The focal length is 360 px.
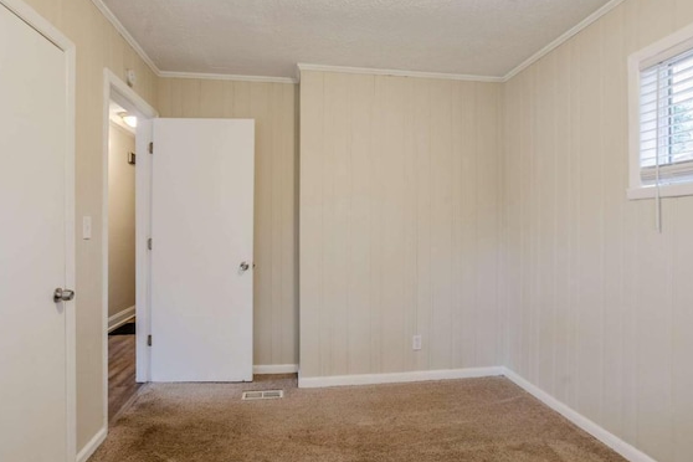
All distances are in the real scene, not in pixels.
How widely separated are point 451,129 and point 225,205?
1.94m

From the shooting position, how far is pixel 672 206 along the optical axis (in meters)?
1.73

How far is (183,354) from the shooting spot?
9.26 ft

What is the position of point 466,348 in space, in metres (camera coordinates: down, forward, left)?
(0.98, 3.03, -1.00)

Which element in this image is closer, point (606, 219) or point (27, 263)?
point (27, 263)

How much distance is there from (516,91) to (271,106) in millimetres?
2002

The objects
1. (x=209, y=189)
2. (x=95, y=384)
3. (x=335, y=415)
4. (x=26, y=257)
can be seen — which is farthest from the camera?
(x=209, y=189)

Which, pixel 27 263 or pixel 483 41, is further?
pixel 483 41

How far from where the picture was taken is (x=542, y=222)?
8.55ft

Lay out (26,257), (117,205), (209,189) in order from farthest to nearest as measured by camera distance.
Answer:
(117,205) > (209,189) > (26,257)

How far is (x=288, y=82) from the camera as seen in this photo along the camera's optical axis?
3089mm

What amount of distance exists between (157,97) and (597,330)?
3557 millimetres

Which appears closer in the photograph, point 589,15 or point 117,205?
point 589,15

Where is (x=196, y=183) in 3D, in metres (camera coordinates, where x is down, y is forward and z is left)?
(-0.37, 2.81, 1.18)

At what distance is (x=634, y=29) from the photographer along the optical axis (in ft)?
6.29

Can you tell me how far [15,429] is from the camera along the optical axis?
1393 millimetres

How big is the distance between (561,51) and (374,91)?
130cm

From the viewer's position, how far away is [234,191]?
9.31 feet

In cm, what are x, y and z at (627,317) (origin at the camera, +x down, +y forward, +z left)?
(46, 196, -151)

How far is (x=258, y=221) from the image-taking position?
307cm

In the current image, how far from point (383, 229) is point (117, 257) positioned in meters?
3.57

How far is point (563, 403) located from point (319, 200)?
7.16 ft

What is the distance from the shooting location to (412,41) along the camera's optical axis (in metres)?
2.46
